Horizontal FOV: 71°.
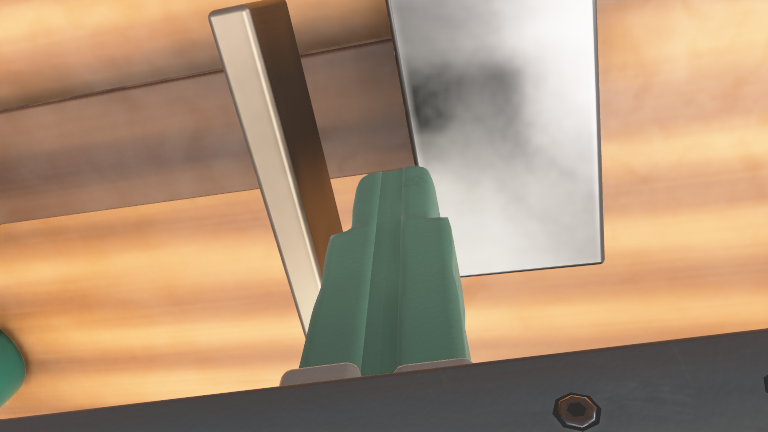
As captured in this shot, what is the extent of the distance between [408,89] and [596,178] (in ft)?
0.220

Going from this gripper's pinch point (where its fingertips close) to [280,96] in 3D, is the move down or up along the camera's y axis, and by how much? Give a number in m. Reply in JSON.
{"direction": "up", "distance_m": 0.029}

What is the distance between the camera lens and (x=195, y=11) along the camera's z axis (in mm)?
263

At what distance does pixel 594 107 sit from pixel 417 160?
57 millimetres

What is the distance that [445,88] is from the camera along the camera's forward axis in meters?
0.169

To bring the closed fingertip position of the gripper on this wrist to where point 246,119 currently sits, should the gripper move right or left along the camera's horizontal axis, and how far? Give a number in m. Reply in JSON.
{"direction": "left", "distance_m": 0.042}

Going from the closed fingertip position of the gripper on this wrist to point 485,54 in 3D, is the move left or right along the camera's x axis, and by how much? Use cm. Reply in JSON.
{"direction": "right", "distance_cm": 2.6}

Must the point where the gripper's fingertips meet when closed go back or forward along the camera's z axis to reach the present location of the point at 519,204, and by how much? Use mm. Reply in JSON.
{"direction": "forward", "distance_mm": 29}

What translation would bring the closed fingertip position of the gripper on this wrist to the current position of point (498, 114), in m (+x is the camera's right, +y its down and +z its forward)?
(0.032, -0.027, 0.018)

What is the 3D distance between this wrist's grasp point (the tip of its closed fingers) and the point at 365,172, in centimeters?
11.1

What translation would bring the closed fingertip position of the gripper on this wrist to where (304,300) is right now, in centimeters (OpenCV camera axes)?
(-3.0, 3.1, 2.1)

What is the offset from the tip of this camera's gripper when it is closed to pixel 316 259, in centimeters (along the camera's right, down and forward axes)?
(-2.5, 1.8, 1.5)

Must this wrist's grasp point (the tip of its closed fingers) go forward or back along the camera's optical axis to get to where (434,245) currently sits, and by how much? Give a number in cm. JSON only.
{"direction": "back", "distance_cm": 4.2}

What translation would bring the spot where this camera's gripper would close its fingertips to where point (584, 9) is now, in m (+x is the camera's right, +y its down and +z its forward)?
(0.053, -0.054, 0.002)

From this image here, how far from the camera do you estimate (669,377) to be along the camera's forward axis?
58 mm

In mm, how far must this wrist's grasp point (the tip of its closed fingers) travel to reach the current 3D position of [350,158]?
111

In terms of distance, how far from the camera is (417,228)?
117 mm

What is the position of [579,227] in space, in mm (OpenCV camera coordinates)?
(66, 4, 183)

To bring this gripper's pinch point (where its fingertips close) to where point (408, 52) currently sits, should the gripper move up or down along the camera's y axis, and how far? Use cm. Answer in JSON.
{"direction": "up", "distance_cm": 4.6}

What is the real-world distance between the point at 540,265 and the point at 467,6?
0.090 metres
